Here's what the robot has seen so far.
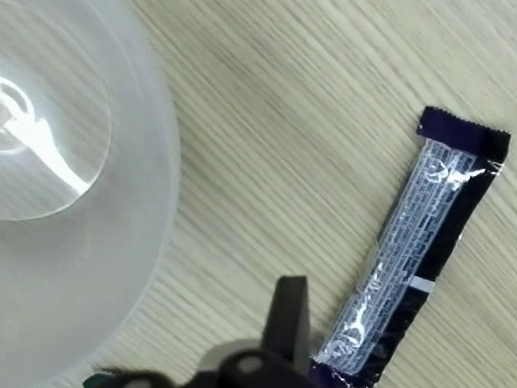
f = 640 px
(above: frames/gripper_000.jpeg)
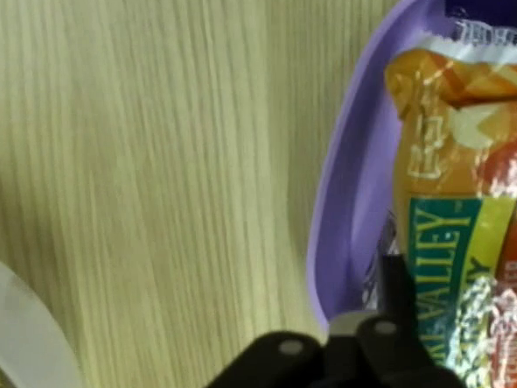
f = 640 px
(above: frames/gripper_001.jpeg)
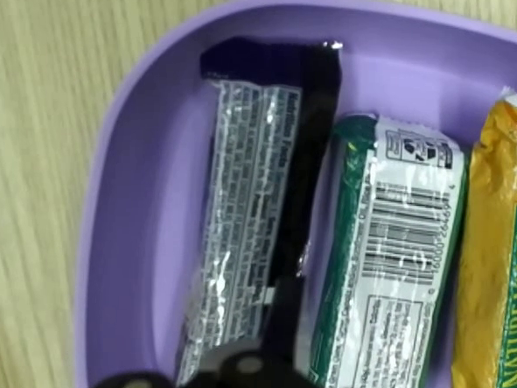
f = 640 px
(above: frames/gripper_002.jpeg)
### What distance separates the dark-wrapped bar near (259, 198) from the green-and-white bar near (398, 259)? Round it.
2 in

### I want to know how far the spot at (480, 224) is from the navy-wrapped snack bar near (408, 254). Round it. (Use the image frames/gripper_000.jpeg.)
2 in

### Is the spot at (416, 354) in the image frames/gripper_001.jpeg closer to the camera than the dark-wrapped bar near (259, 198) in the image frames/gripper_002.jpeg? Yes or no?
yes

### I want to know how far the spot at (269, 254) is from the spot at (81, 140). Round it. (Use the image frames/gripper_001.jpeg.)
4 in

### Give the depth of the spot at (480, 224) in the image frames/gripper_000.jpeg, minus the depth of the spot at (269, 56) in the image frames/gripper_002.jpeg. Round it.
4 in

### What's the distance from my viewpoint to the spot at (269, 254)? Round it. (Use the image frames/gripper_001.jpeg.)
11 in

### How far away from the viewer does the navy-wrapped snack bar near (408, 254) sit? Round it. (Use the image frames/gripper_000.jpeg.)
12 in

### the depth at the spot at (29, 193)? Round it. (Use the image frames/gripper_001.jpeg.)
11 in

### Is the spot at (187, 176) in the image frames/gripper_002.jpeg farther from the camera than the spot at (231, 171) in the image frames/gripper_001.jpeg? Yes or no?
no

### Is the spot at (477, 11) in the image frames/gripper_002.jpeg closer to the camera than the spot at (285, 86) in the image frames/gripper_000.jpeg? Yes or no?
yes

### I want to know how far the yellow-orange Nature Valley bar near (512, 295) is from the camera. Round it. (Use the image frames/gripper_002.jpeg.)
8 in

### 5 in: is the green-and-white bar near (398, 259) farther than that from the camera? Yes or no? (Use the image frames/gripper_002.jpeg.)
yes

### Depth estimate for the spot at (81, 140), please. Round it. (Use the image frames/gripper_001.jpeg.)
11 in

